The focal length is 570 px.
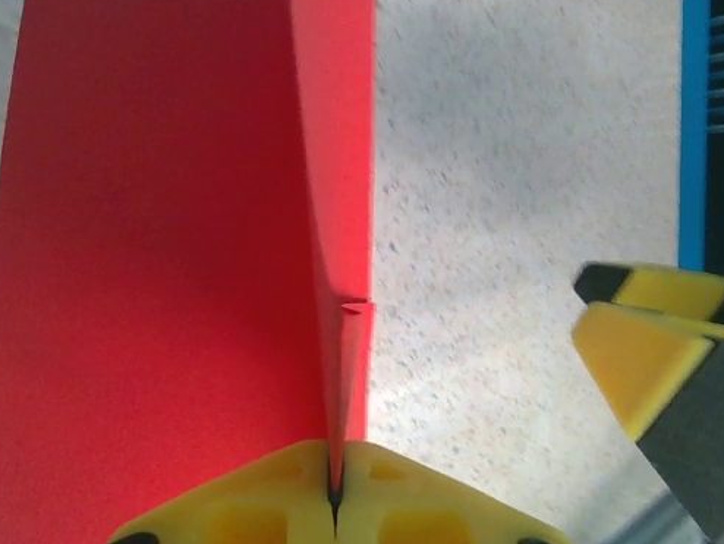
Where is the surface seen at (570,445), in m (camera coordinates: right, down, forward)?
(0.167, 0.139, 0.469)

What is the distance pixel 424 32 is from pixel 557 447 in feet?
1.066

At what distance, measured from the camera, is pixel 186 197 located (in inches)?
5.69

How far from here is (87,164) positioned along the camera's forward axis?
0.143 metres

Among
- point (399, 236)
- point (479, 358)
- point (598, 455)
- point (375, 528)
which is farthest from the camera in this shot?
point (598, 455)

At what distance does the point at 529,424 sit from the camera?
16.77 inches

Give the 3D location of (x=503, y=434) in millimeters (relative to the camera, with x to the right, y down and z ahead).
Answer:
(98, 113, 404)

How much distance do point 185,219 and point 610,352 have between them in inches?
5.10

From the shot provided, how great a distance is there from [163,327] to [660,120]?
53.3cm

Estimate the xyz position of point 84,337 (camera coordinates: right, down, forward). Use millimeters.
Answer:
(-72, 17, 143)

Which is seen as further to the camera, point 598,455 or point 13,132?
point 598,455

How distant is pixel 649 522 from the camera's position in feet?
1.906

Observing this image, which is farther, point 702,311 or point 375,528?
point 702,311

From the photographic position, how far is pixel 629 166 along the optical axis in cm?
50.1

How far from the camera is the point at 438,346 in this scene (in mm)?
353

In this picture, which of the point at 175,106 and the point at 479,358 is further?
the point at 479,358

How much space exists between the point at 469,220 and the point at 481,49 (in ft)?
0.353

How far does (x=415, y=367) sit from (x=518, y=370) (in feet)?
0.351

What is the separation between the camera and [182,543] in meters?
0.061

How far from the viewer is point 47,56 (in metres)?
0.144

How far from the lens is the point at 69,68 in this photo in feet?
0.473

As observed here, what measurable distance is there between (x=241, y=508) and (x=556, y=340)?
407 mm

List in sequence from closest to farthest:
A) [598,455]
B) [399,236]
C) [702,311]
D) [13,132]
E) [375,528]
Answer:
[375,528] < [13,132] < [702,311] < [399,236] < [598,455]
